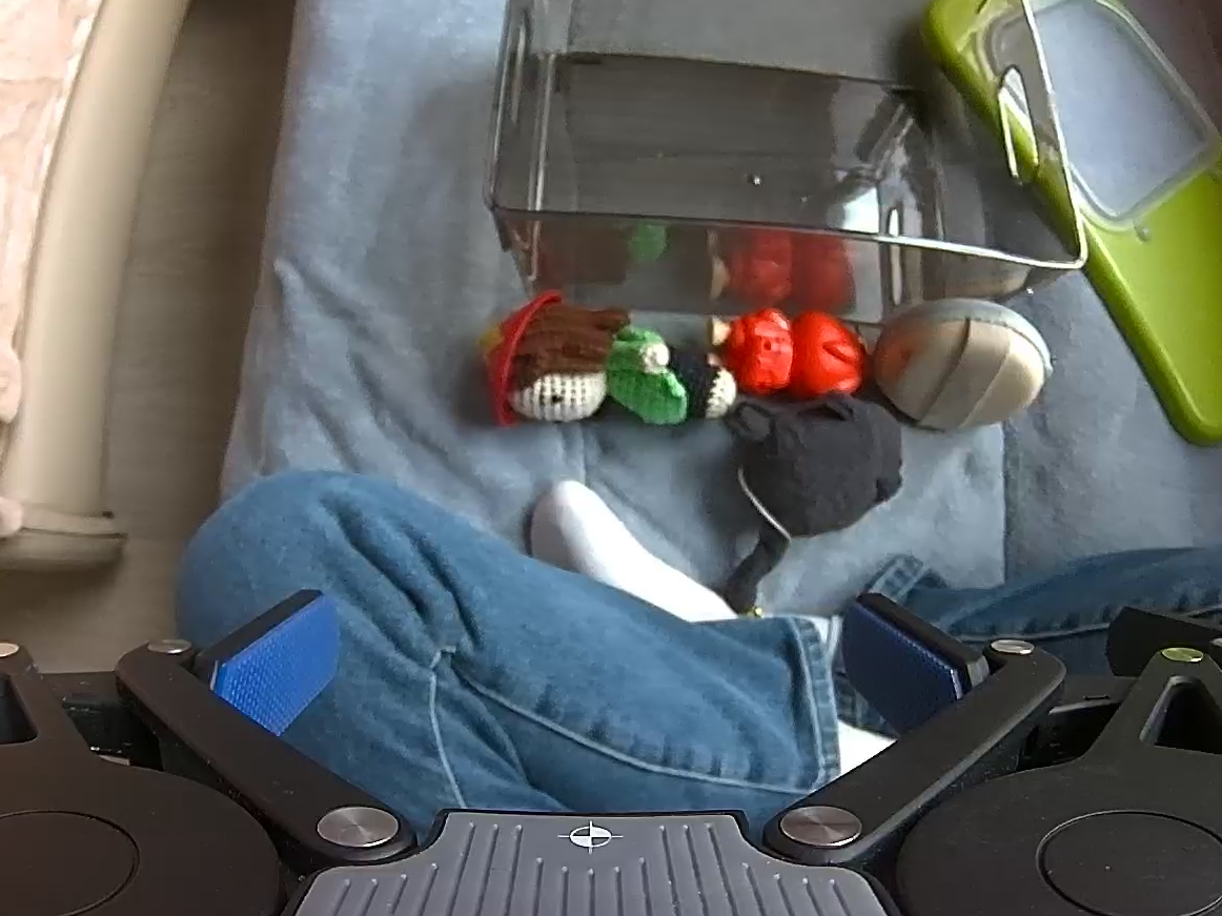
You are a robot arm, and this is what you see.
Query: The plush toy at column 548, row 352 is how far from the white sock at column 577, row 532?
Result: 97 mm.
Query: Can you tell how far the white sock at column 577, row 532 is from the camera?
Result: 416 mm.
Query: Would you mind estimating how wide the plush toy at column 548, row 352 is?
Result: 66 mm.
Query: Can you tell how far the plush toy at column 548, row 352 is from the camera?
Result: 401 mm.
